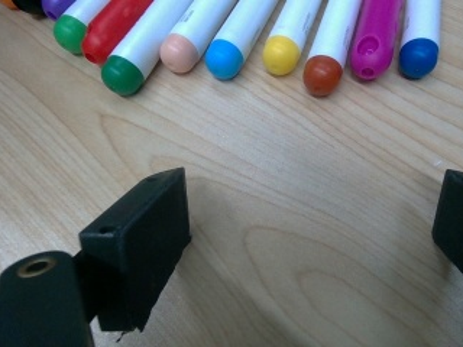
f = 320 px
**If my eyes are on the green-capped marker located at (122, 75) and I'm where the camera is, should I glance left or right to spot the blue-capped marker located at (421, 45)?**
Right.

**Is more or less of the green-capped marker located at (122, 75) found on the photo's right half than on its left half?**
Less.

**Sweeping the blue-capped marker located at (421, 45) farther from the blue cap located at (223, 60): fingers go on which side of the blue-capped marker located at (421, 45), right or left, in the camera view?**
Left.

